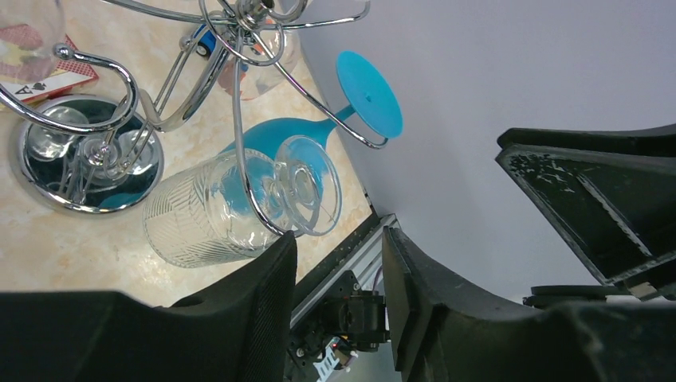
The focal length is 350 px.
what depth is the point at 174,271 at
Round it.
Around 45 cm.
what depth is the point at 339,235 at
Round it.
Around 69 cm.
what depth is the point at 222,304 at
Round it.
Around 7 cm.
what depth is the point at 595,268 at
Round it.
Around 18 cm.
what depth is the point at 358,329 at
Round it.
Around 51 cm.
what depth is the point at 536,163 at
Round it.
Around 18 cm.
